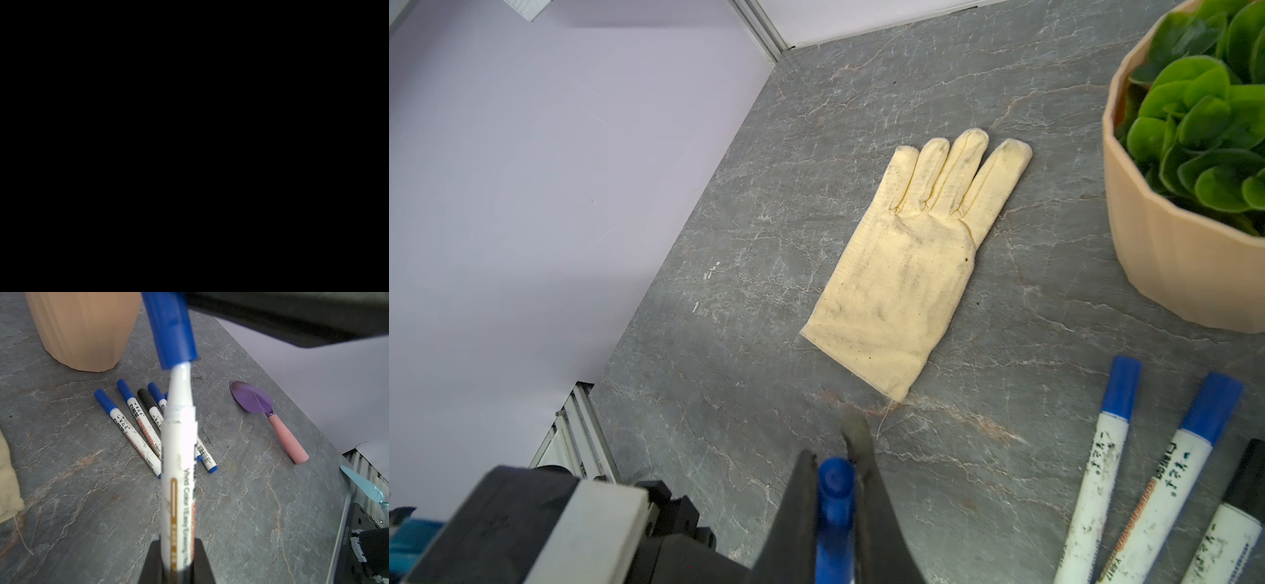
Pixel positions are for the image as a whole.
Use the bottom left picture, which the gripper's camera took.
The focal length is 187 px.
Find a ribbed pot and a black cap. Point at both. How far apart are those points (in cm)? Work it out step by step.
Ribbed pot: at (81, 320), depth: about 19.4 cm
Black cap: at (145, 398), depth: about 27.2 cm
Offset in the image plane: about 8.0 cm
Depth offset = 27.2 - 19.4 = 7.8 cm
Straight-line distance = sqrt(offset in the image plane^2 + depth offset^2) = sqrt(8.0^2 + 7.8^2) = 11.2 cm
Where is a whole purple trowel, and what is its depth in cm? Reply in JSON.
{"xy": [256, 401], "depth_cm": 37.1}
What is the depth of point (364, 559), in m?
0.283
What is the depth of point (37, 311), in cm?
19.9
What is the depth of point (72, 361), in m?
0.241
